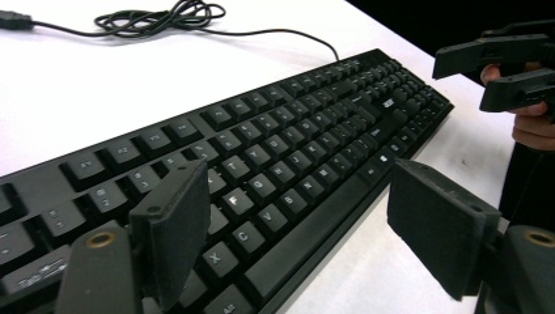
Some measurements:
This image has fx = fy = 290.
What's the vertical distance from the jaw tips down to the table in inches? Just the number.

2.9

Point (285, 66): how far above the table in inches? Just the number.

0.0

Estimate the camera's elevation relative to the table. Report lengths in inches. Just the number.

6.2

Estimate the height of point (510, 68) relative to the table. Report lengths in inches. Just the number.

3.7

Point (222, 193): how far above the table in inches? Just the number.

0.7

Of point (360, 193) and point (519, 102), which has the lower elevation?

point (360, 193)

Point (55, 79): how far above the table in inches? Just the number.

0.0

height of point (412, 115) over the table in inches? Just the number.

0.7

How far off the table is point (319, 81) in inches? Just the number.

0.9

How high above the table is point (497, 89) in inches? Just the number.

3.9

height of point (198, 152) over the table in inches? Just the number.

0.9

